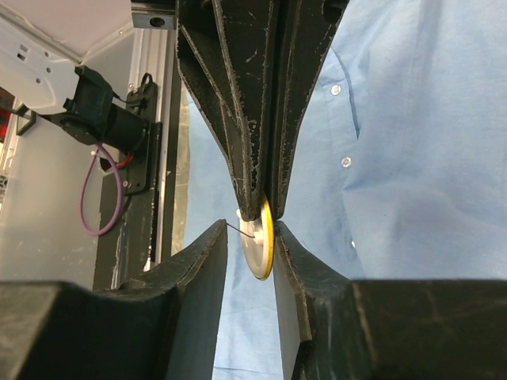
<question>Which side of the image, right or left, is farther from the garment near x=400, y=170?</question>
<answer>left</answer>
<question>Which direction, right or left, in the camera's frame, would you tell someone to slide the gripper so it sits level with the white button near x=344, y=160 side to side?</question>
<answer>right</answer>
